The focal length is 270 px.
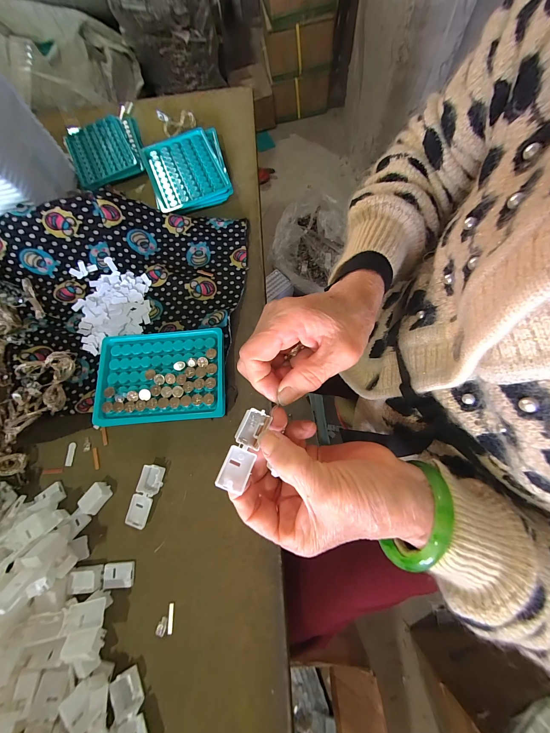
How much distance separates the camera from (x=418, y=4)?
76.0 centimetres

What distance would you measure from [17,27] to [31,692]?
2.070 m

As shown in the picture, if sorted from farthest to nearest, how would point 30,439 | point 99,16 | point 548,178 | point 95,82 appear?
point 99,16 → point 95,82 → point 30,439 → point 548,178

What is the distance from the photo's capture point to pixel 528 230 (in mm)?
124

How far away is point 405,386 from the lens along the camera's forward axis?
28.0cm

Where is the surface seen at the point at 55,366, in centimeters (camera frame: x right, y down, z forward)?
(-24.1, 0.0, 29.9)

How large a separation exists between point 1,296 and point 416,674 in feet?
4.148

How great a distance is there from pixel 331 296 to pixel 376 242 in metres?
0.079

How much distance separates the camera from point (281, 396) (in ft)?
0.643

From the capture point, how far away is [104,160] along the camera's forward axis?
0.399 meters

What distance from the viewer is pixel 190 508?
26.3cm

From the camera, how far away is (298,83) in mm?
1374

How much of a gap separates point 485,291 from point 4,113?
496 millimetres

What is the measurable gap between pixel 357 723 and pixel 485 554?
688mm

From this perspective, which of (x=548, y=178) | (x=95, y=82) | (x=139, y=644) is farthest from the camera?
(x=95, y=82)

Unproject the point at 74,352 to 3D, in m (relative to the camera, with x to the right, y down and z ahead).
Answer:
(-0.230, -0.016, 0.312)

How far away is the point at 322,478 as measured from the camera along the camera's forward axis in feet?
0.537

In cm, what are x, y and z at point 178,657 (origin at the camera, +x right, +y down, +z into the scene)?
(-8.1, 24.6, 22.9)

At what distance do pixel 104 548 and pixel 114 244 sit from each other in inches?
12.91

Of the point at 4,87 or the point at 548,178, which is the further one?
the point at 4,87

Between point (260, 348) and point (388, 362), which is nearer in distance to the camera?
point (260, 348)

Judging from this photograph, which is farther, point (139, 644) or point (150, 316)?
point (150, 316)

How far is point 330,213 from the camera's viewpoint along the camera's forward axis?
0.857 meters
